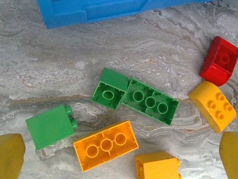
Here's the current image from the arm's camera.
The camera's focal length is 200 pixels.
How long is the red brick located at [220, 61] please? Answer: 59 millimeters
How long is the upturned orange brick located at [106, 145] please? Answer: 64 millimeters
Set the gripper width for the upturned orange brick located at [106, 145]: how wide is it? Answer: 32 millimeters
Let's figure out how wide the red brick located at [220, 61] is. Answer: 36 millimeters
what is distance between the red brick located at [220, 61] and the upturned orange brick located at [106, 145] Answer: 177 millimeters
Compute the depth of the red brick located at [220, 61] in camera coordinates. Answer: 253 millimeters
